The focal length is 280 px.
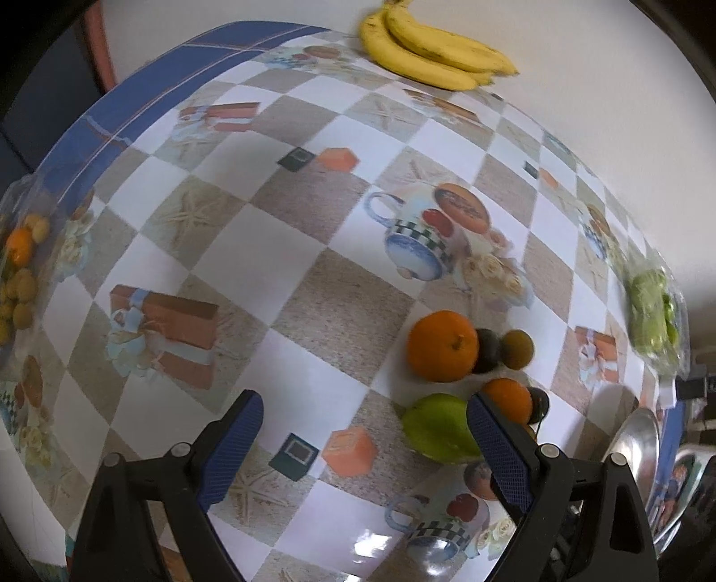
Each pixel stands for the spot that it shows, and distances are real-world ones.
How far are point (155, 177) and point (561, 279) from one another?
363mm

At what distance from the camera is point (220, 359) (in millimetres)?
140

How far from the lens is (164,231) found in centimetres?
15.0

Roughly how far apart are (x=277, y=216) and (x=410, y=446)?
167mm

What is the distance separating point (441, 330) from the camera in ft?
0.444

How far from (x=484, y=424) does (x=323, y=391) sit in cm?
8.7

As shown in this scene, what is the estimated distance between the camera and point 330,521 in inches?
5.01

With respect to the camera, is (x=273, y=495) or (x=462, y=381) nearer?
(x=273, y=495)

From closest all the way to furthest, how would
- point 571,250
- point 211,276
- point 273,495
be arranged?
point 273,495 < point 211,276 < point 571,250

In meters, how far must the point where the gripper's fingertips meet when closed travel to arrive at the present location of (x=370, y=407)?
0.026

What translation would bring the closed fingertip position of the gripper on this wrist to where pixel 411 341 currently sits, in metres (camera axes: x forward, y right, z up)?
(0.014, 0.026, 0.021)

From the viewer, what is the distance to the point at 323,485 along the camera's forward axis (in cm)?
13.3

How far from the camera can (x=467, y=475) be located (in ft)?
0.487

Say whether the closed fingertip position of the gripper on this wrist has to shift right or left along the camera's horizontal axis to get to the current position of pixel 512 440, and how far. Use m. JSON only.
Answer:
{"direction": "right", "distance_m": 0.050}

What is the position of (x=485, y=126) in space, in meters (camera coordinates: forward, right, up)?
(0.237, 0.140, 0.216)

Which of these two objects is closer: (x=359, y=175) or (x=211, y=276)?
(x=211, y=276)

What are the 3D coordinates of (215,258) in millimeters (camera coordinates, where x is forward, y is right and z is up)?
(153, -93, 35)

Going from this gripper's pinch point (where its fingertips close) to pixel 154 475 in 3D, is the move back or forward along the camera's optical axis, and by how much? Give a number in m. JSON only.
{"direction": "back", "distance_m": 0.079}

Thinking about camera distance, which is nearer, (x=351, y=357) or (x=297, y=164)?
(x=351, y=357)

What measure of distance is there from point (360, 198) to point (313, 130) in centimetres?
8.3

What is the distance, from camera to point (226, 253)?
6.10 inches

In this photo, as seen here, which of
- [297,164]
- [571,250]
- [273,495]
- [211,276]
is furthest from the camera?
[571,250]

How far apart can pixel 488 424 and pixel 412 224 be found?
138 mm

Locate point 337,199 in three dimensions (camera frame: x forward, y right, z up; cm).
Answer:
(17.6, -1.8, 7.9)

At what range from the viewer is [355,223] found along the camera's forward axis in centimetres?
17.5

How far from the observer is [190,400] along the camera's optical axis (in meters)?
0.130

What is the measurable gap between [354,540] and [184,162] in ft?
0.984
